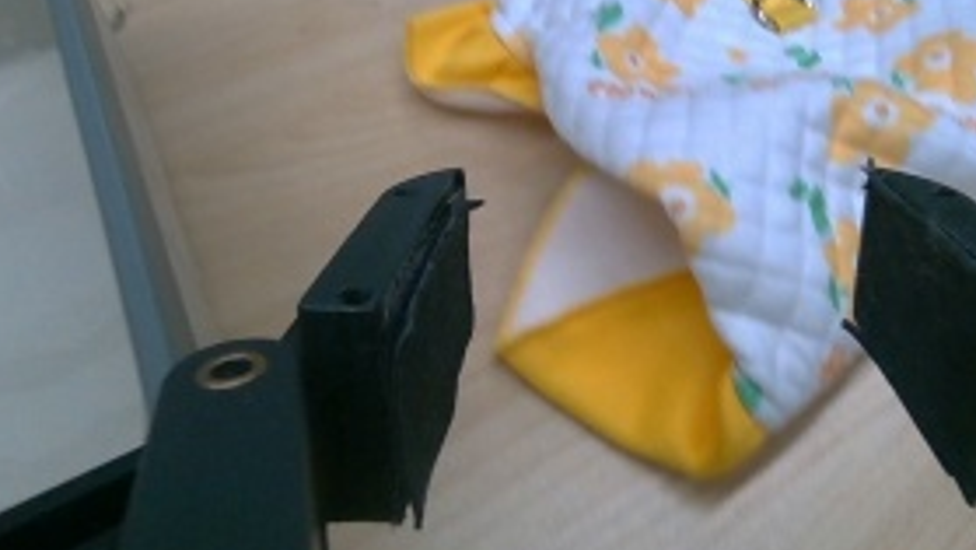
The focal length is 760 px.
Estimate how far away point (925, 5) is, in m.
0.26
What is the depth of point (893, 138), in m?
0.20
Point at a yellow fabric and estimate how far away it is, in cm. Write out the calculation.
Pixel: (627, 362)
Edge pixels: (592, 305), (666, 464)
Apparent size = √((666 - 592)² + (464 - 305)²) = 175 px
True size ≈ 4.6 cm
Distance from the camera = focal length × true size / apparent size = 760 × 4.6 / 175 = 20.0 cm
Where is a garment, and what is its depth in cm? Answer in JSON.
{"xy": [760, 36], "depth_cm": 25.5}
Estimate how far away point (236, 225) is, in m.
0.23
